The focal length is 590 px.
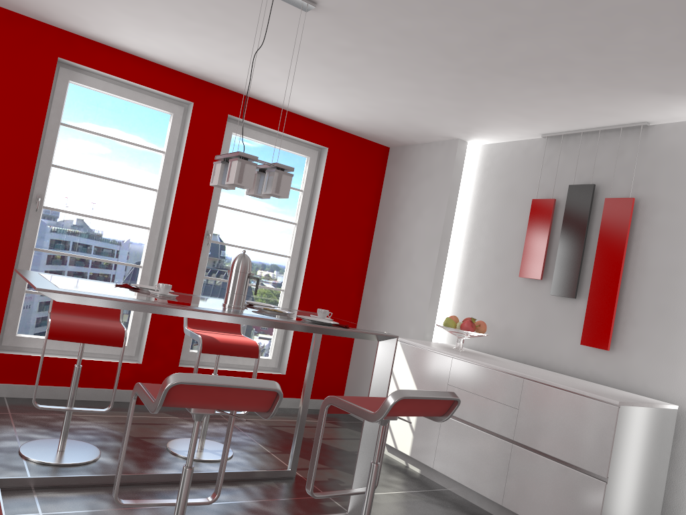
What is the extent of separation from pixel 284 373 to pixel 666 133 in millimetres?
3566

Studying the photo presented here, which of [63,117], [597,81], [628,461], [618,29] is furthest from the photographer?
[63,117]

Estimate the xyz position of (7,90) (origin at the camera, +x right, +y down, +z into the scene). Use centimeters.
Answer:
(-227, -113, 402)

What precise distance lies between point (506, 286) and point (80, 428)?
125 inches

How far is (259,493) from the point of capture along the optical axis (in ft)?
10.7

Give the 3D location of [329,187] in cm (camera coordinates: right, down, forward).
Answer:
(-12, -65, 550)

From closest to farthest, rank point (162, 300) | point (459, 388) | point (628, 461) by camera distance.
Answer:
point (162, 300) → point (628, 461) → point (459, 388)

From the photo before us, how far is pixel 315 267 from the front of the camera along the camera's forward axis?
547 centimetres

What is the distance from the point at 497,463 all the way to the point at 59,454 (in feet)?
8.23

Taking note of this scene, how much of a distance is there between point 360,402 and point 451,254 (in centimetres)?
292

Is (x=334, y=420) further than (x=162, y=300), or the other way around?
(x=334, y=420)

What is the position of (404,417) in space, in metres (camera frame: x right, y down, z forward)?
(0.45, 1.16, 4.32)

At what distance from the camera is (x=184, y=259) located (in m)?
4.78

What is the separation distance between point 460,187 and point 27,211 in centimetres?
346

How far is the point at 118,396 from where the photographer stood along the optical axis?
4.55 meters

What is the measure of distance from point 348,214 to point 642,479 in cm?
330

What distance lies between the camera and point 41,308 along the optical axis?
171 inches

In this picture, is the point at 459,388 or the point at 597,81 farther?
the point at 459,388

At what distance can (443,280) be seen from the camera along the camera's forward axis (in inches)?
205

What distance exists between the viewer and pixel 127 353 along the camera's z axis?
4.69 metres

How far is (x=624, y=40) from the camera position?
2.84 meters

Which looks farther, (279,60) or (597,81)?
(279,60)

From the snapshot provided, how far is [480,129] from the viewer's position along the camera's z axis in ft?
15.4
